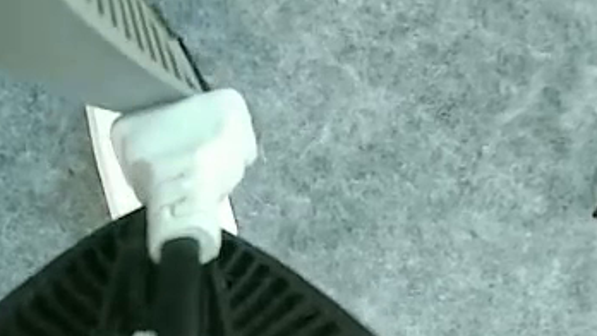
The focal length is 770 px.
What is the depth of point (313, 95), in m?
0.212
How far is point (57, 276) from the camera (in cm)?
10.7
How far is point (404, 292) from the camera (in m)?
0.212
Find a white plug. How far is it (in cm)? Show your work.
Position in the image: (184, 148)
Endpoints: (174, 104), (217, 250)
Size in the image = √((217 - 174)² + (250 - 104)²) = 152 px
Physical size ≈ 2.5 cm
Depth = focal length × physical size / size in the image = 770 × 2.5 / 152 = 12.7 cm
